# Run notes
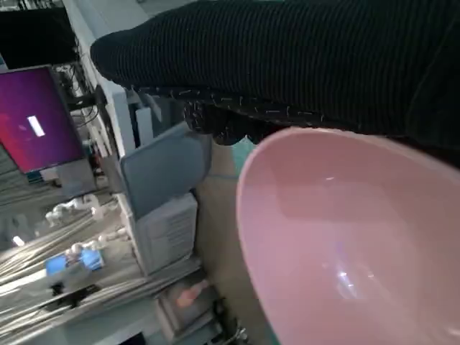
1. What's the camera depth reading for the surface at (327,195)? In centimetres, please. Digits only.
20.1
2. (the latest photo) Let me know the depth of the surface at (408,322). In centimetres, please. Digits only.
18.8
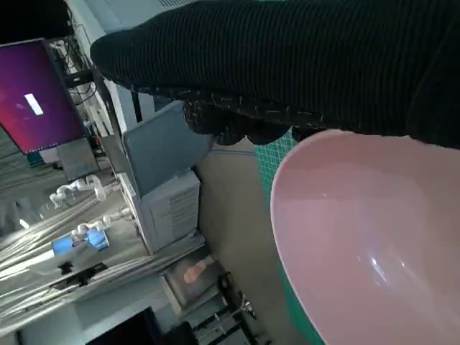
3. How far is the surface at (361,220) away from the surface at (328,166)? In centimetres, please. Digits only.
6.1
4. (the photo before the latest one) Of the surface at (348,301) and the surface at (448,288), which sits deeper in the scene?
surface at (348,301)
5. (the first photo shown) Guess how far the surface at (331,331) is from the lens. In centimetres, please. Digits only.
21.4
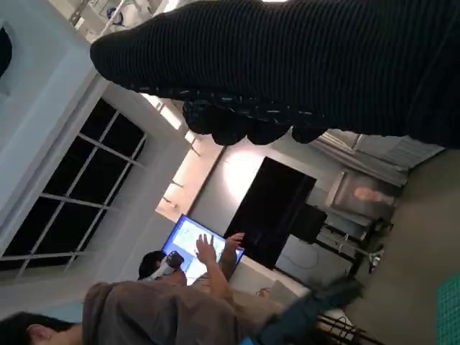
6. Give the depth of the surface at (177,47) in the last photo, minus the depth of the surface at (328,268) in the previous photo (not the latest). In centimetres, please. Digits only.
-13.3
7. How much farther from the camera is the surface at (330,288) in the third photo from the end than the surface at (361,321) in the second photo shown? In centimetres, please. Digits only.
3.0
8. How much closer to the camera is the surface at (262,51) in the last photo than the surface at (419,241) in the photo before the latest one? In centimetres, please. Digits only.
12.1
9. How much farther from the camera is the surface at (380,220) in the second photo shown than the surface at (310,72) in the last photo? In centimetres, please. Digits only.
13.5
